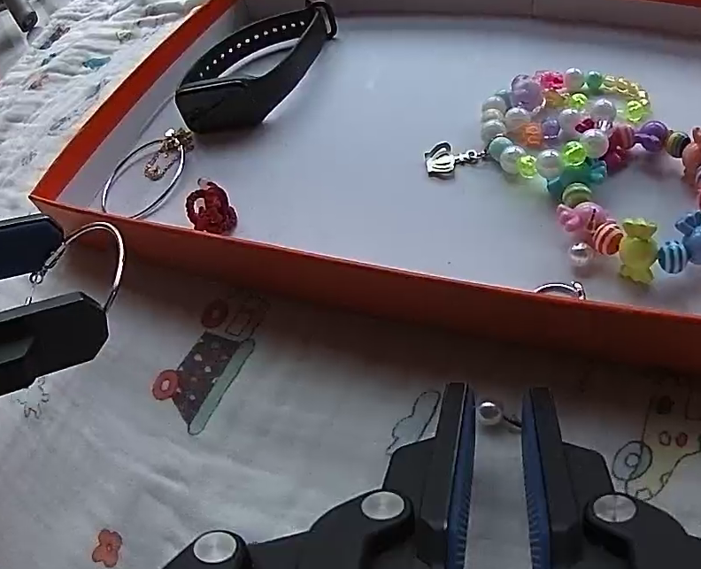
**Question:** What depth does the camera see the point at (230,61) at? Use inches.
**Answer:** 11.0

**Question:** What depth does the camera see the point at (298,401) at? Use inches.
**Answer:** 6.2

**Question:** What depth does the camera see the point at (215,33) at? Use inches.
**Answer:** 11.8

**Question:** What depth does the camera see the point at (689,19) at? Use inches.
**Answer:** 7.9

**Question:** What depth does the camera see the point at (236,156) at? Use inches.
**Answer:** 9.2

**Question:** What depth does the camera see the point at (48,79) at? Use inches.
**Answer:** 14.9

